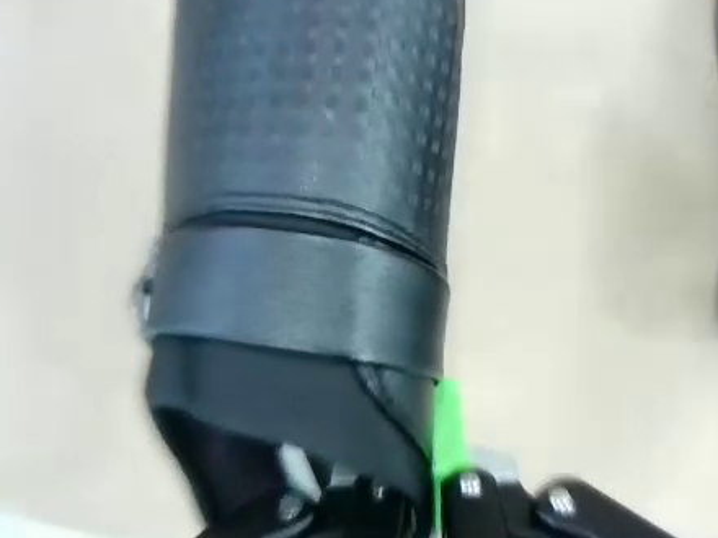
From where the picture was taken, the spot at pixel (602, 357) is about 31.0 cm away.
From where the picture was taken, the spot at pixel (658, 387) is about 31.5 cm away.
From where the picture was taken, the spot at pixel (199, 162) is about 12.1 cm away.
